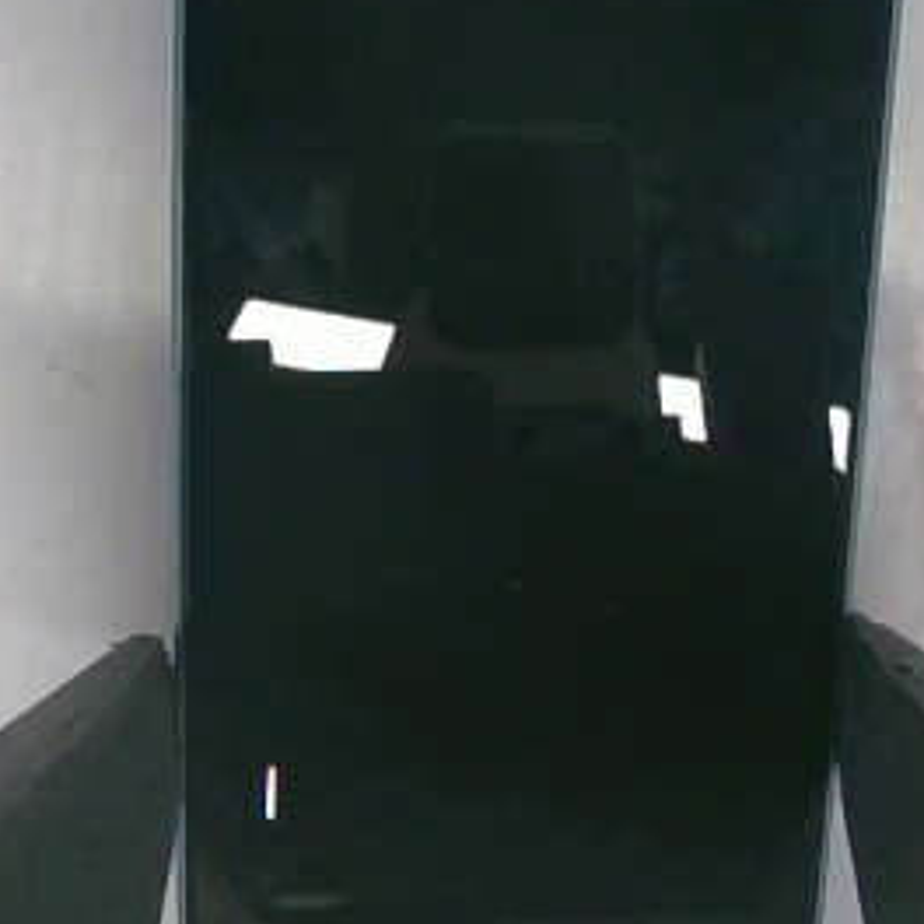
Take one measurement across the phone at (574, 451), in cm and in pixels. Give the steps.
Real size ≈ 7.1 cm
Edges: (183, 440), (851, 460)
Size in pixels = √((851 - 183)² + (460 - 440)²) = 668 px
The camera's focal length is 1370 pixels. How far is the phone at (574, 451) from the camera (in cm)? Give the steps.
Depth = focal length × real size / size in pixels = 1370 × 7.1 / 668 = 14.6 cm
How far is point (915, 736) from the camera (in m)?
0.119
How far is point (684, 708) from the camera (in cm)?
15.0
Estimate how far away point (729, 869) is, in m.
0.153
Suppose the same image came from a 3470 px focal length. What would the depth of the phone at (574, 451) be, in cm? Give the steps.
Depth = focal length × real size / size in pixels = 3470 × 7.1 / 668 = 36.9 cm
